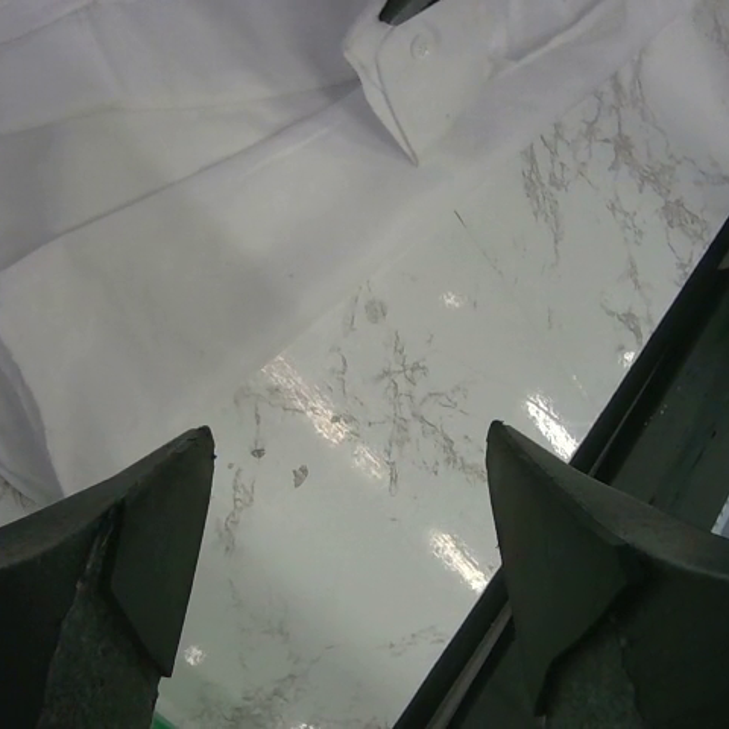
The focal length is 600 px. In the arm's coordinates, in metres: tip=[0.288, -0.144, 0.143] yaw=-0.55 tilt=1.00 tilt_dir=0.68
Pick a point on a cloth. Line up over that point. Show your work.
Cloth: at (8, 67)
Where the gripper would land: (213, 418)
Gap right in the picture ≈ -0.081 m
Gap up in the picture ≈ 0.127 m
Picture right, in the arm's axes = (cos(yaw), sin(yaw)) = (cos(-0.55), sin(-0.55)) = (0.853, -0.523)
Picture up, in the arm's axes = (-sin(yaw), cos(yaw)) = (0.523, 0.853)
Move = gap right · picture right + gap up · picture up = -0.081 · (0.853, -0.523) + 0.127 · (0.523, 0.853) = (-0.003, 0.151) m
Goal = tip + move = (0.288, -0.144) + (-0.003, 0.151) = (0.285, 0.007) m
Length of the move = √((-0.003)² + 0.151²) = 0.151 m
Lined up before moving (within 0.02 m)? 0.151 ≥ 0.02, so no
